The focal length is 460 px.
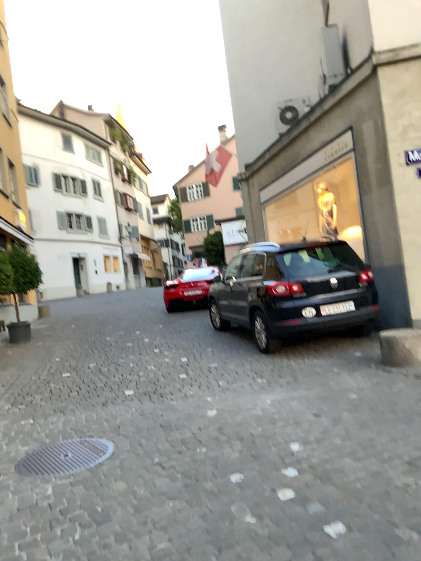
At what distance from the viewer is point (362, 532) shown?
2.29 m

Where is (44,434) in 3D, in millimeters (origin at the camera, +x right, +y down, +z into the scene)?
(-1479, 1425, 4113)

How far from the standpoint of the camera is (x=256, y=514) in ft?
8.20

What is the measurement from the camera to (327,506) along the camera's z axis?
2543mm

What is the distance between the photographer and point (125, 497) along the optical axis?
2805 millimetres

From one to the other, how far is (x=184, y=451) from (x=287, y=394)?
169 cm

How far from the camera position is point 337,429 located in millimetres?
3725

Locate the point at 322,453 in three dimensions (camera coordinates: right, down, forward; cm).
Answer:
(80, 127, 325)

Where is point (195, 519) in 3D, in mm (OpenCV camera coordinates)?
(-78, 1330, 2500)

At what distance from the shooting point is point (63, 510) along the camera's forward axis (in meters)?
2.70

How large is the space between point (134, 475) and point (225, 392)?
201cm

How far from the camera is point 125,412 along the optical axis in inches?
178

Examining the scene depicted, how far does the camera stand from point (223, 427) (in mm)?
3900

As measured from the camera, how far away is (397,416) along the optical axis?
3.97m
